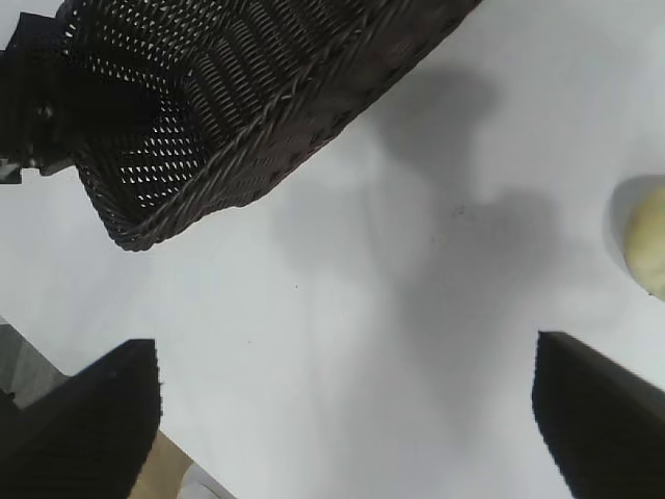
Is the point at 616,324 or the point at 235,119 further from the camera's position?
the point at 235,119

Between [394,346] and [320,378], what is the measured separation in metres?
0.057

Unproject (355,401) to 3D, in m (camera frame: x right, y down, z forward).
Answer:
(0.012, 0.099, 0.325)

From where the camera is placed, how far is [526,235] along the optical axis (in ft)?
0.901

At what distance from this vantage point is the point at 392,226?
0.312 m

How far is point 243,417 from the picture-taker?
370mm

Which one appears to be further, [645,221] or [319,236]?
[319,236]

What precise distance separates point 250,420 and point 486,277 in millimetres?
192

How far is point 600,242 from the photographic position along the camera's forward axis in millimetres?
259

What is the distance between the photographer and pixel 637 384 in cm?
9.3

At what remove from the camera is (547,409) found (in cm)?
11.5

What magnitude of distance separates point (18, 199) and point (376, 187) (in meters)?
0.383

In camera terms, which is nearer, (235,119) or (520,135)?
(520,135)

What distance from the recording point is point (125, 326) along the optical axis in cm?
43.3

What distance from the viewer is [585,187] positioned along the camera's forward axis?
0.262 meters

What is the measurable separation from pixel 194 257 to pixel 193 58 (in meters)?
0.142

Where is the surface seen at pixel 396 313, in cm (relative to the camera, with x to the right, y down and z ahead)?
(3.5, 4.4, 31.1)

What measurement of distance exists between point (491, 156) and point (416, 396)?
0.463ft

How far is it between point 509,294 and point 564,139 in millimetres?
83

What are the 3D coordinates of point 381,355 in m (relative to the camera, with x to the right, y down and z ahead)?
(0.027, 0.069, 0.317)

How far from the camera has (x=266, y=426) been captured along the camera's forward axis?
36.0cm
